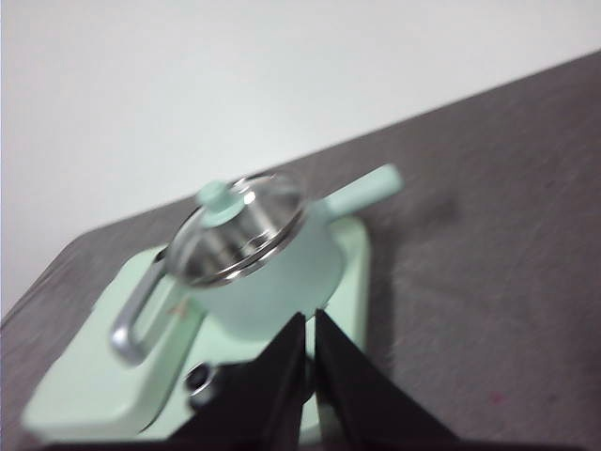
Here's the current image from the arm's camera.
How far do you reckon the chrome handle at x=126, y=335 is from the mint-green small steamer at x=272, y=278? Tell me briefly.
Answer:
Approximately 15.5 cm.
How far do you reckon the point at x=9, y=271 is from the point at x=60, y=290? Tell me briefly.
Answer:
Approximately 52.4 cm.
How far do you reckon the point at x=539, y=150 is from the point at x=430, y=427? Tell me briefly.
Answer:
Approximately 53.3 cm.
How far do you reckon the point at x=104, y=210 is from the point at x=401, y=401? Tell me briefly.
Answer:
Approximately 106.5 cm.
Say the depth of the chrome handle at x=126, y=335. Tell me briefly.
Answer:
Estimated at 39.6 cm.
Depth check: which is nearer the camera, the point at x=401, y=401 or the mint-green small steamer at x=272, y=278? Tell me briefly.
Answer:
Should be the point at x=401, y=401.
